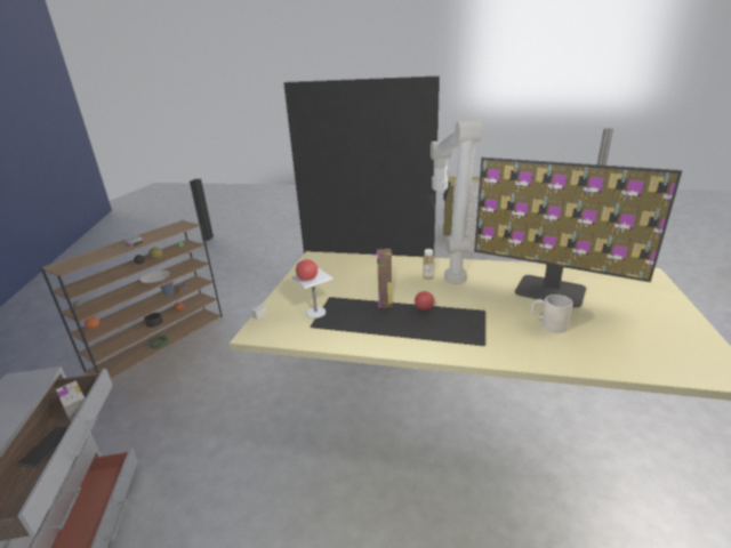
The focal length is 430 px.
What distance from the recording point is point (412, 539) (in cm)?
152.3

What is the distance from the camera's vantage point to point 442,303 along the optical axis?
4.893 feet

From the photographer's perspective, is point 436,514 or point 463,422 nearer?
point 436,514

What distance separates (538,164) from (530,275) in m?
0.439

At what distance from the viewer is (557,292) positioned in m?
1.500

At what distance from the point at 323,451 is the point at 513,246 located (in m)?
1.188

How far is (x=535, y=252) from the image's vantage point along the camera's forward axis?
4.924 ft

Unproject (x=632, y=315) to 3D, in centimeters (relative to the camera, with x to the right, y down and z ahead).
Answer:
(85.2, 13.3, 136.9)

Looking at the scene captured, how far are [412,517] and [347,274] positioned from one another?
94.8 centimetres

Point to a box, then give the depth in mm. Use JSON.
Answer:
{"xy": [384, 277], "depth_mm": 1426}

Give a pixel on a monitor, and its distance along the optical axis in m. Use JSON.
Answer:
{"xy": [573, 219], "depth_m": 1.391}

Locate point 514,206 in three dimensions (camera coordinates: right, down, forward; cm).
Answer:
(51.2, -23.3, 147.2)

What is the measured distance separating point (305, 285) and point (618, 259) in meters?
1.001

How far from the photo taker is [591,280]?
5.226 ft

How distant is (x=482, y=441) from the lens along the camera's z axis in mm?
1898

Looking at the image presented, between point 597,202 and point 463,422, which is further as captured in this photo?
point 463,422

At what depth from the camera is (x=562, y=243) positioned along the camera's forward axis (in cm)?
144.0

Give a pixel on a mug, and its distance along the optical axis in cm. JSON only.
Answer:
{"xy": [554, 314], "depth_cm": 127.8}

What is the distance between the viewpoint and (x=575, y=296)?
1474 millimetres

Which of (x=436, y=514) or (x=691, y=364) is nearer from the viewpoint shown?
(x=691, y=364)
